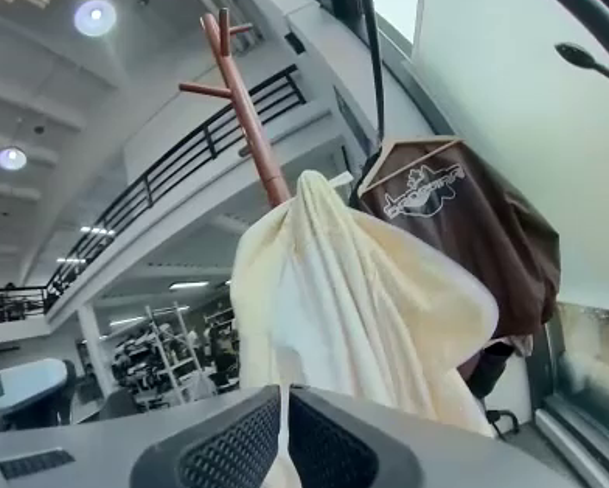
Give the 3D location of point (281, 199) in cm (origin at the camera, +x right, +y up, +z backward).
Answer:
(-3.1, 6.1, -32.2)

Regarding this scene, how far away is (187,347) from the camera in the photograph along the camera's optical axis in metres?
3.312

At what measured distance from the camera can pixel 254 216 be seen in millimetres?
3987

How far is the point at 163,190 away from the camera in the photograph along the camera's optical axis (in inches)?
122.62

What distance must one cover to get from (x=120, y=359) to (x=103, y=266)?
166.8 centimetres

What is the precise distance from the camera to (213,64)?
10.379 ft

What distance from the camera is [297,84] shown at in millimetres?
2677

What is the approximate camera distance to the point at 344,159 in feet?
9.580

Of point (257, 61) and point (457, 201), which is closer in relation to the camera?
point (457, 201)

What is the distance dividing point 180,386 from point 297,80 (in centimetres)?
464.3

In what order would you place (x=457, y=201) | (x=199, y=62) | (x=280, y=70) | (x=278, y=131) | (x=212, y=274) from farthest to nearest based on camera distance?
(x=212, y=274) > (x=199, y=62) > (x=280, y=70) > (x=278, y=131) > (x=457, y=201)

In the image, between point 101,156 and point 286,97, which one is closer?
point 286,97

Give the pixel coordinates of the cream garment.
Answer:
(350,316)

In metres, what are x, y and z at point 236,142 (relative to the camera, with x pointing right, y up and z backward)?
(-0.834, 1.304, -2.810)

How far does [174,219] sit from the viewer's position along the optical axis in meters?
2.747

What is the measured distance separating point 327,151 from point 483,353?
7.473 feet

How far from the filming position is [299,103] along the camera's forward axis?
8.700 ft

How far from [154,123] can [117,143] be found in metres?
1.037
